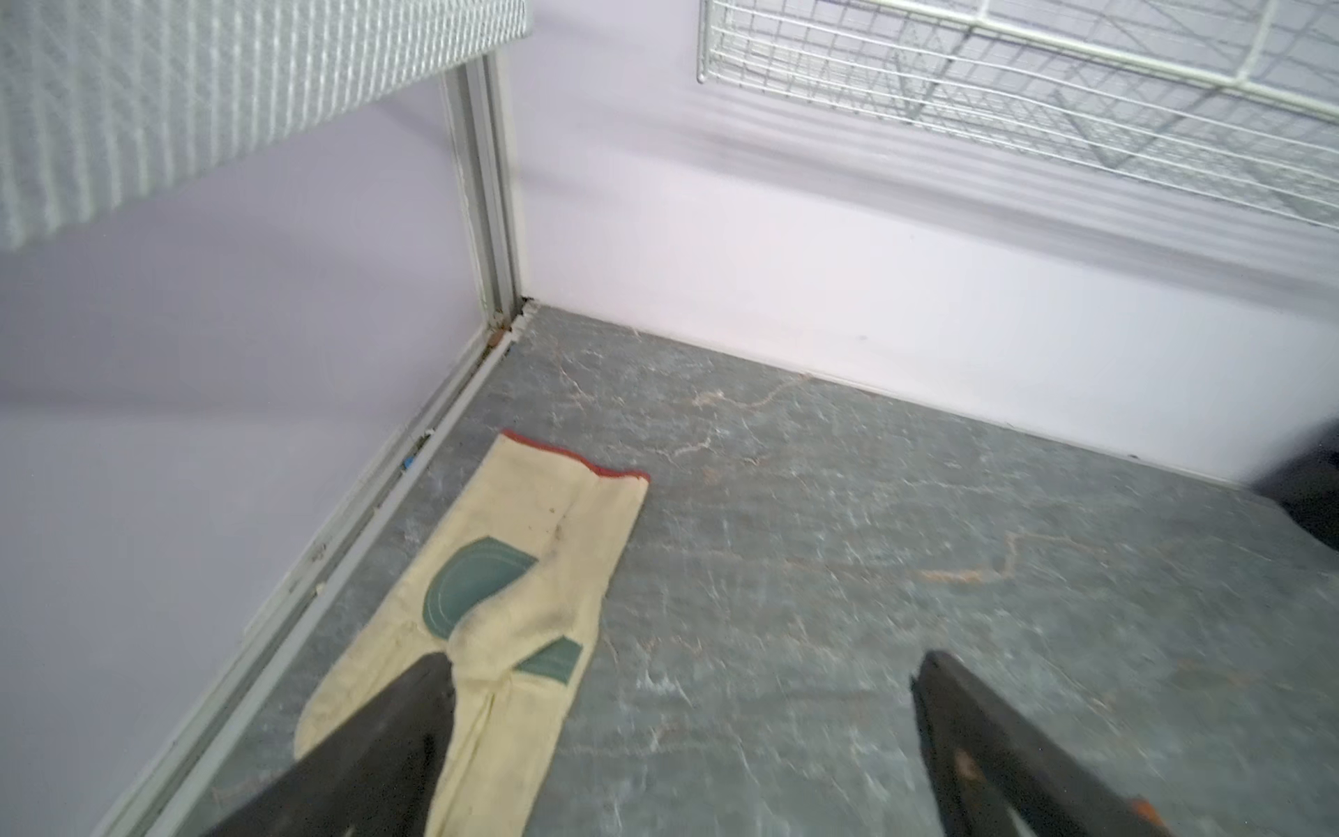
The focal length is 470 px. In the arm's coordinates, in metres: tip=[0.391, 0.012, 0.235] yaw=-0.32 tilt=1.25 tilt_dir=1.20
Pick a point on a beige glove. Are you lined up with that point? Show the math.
Beige glove: pixel (535, 552)
Spot straight below the gripper: (615, 823)
Offset right in the image: about -0.069 m
Offset up in the image: about 0.138 m
Image right, in the arm's axes = (cos(yaw), sin(yaw)) = (cos(-0.32), sin(-0.32)) = (0.949, -0.315)
Image up, in the arm's axes = (-sin(yaw), cos(yaw)) = (0.315, 0.949)
Move = offset right * image right + offset up * image up = -0.069 * (0.949, -0.315) + 0.138 * (0.315, 0.949) = (-0.022, 0.153) m
Target = tip + move = (0.391, 0.012) + (-0.022, 0.153) = (0.369, 0.165) m
Length of the move = sqrt((-0.022)^2 + 0.153^2) = 0.155 m
Lined up (within 0.02 m)? 0.155 >= 0.02, so no
